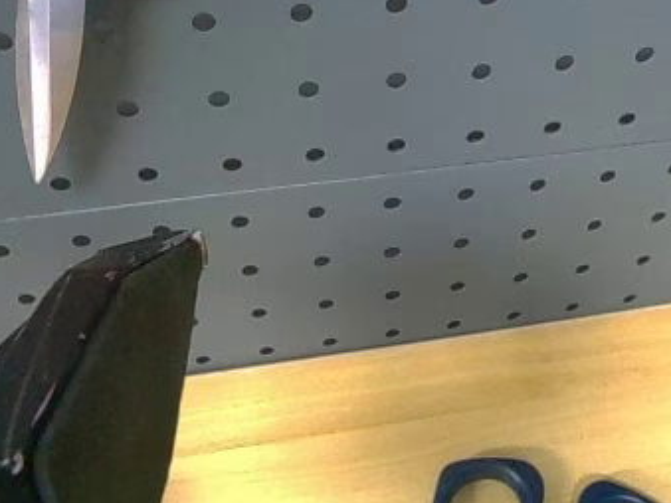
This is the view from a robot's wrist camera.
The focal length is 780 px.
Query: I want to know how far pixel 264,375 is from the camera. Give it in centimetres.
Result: about 30.4 cm
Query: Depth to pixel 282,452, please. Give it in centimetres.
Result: about 28.3 cm
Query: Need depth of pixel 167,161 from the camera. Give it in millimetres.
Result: about 223 mm
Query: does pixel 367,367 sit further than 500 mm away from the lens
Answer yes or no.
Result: no
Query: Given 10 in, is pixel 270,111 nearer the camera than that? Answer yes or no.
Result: yes
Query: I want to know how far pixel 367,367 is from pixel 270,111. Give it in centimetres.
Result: about 12.4 cm
